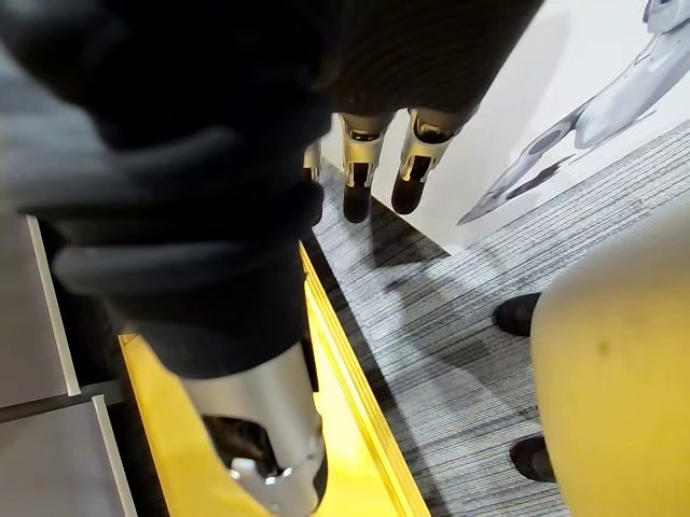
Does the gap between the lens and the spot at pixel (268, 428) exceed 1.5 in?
Yep
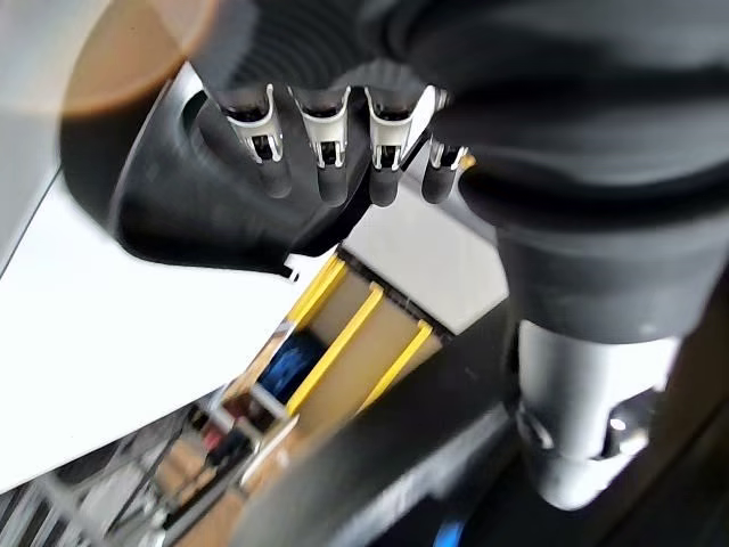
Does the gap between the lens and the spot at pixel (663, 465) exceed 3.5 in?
Yep
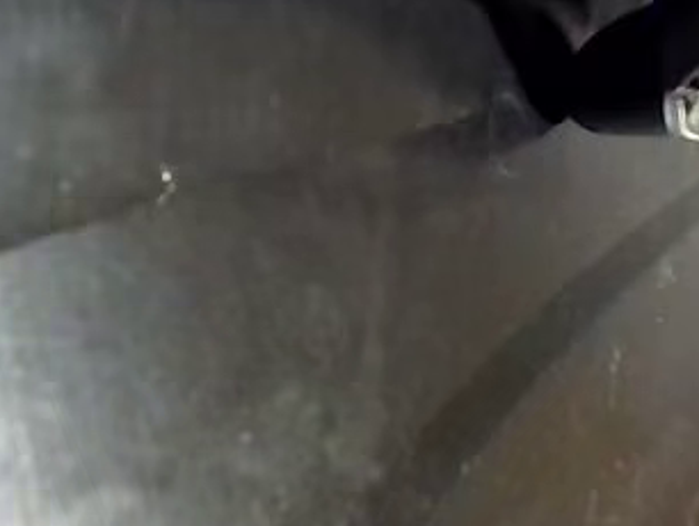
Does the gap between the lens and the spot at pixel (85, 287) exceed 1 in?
Yep
